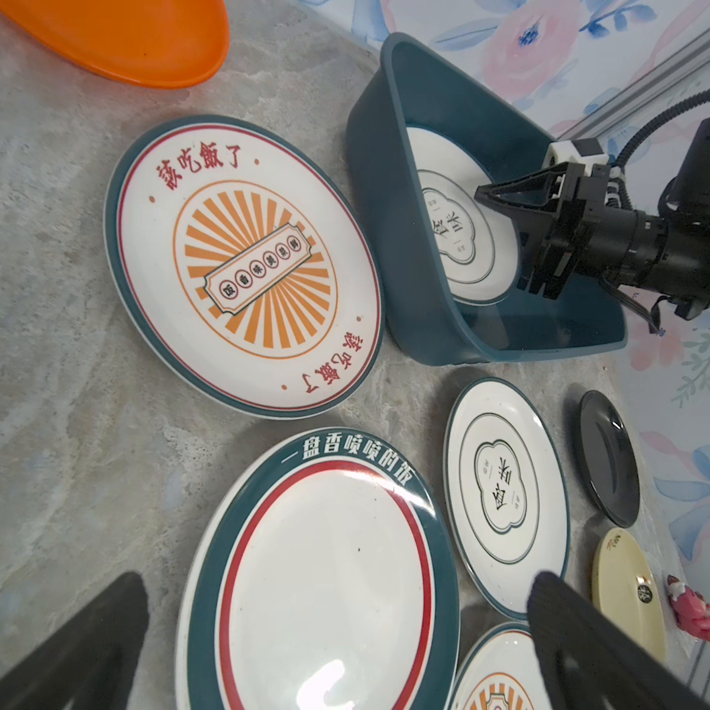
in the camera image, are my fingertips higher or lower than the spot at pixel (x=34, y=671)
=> Higher.
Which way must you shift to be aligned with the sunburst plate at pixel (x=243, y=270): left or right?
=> Left.
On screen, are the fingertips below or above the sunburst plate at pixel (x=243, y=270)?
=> Below.
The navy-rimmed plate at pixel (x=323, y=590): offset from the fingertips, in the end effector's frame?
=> Left by 1.1 centimetres, then down by 12.2 centimetres, then forward by 8.4 centimetres.
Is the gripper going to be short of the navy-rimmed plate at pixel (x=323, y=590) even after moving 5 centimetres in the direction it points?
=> Yep.
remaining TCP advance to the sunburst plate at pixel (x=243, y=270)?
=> 18.3 centimetres.
